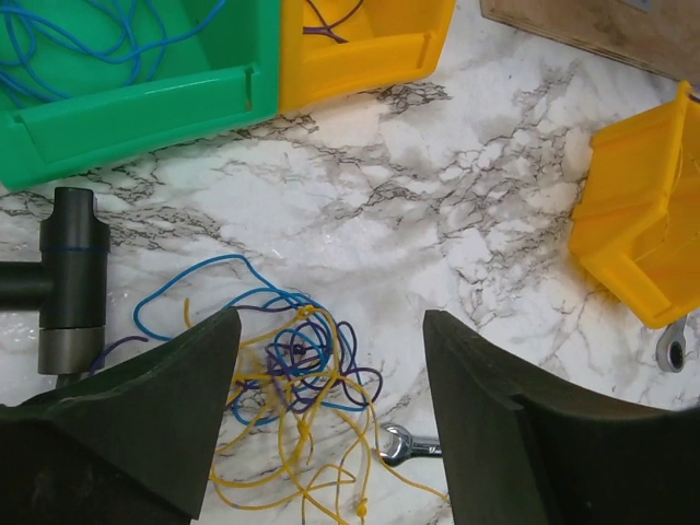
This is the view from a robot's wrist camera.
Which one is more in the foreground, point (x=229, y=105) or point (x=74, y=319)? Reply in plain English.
Comparing point (x=229, y=105) and point (x=74, y=319), the smaller distance from the camera belongs to point (x=74, y=319).
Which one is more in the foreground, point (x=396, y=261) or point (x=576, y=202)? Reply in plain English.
Comparing point (x=396, y=261) and point (x=576, y=202), the smaller distance from the camera belongs to point (x=396, y=261).
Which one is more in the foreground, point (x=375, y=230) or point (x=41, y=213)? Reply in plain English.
Comparing point (x=375, y=230) and point (x=41, y=213), the smaller distance from the camera belongs to point (x=41, y=213).
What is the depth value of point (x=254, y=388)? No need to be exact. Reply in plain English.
The distance from the camera to point (x=254, y=388) is 22 cm.
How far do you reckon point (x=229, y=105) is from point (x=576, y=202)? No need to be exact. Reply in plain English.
A string stretched from point (x=229, y=105) to point (x=576, y=202) would measure 33 cm.
